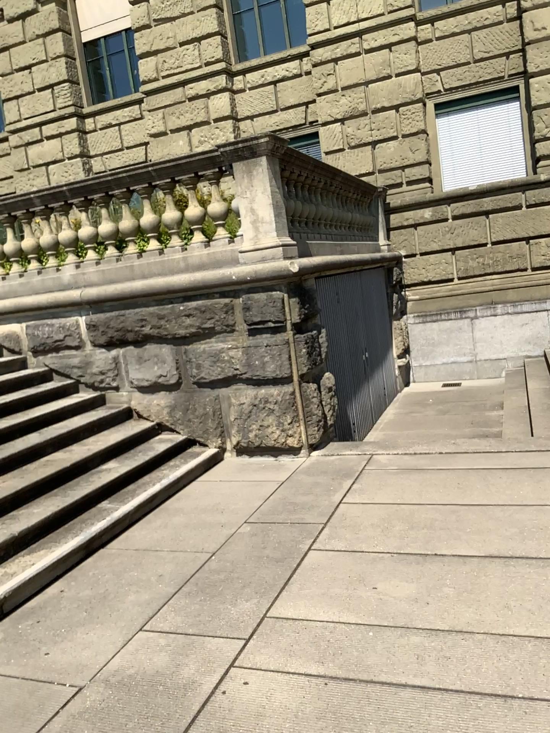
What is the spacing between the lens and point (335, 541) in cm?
374

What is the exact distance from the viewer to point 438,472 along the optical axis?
4742 millimetres

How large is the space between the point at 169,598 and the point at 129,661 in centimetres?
54

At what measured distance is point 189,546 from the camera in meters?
3.93

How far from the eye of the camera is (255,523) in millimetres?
4168

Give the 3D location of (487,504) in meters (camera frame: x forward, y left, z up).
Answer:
(4.01, -1.40, -0.95)

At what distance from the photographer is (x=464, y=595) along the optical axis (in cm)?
293

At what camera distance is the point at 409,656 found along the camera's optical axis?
253cm

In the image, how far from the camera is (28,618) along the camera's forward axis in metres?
3.30

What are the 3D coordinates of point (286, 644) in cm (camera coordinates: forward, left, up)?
(272, -6, -127)

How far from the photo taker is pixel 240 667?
2609 mm

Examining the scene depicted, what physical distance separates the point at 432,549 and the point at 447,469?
4.64ft

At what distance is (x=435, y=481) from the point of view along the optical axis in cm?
456

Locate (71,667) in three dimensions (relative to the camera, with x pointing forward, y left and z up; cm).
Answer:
(278, 92, -140)

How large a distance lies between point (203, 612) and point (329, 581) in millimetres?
675
